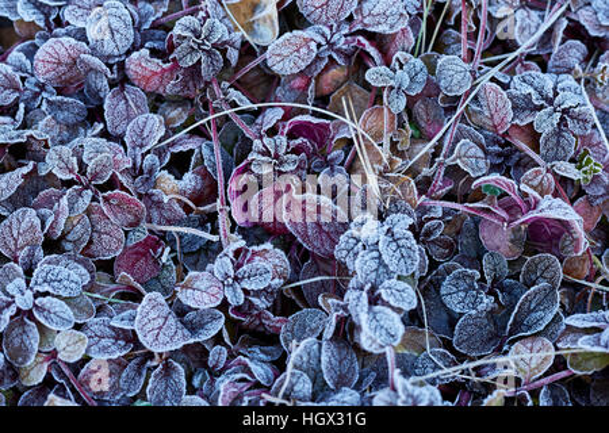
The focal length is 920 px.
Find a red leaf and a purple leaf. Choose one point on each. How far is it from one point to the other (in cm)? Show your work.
Red leaf: pixel (60, 61), depth ≈ 60.1 cm
Purple leaf: pixel (160, 325), depth ≈ 54.8 cm
Difference in the image plane ≈ 18.1 cm
Depth difference = 60.1 − 54.8 = 5.3 cm
Distance = √(difference in the image plane² + depth difference²) = √(18.1² + 5.3²) = 18.9 cm
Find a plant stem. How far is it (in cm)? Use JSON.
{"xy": [219, 180], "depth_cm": 58.7}
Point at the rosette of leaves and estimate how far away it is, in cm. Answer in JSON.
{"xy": [379, 278], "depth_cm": 54.0}
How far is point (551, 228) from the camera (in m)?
0.588
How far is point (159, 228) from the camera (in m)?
0.587
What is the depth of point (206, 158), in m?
0.598
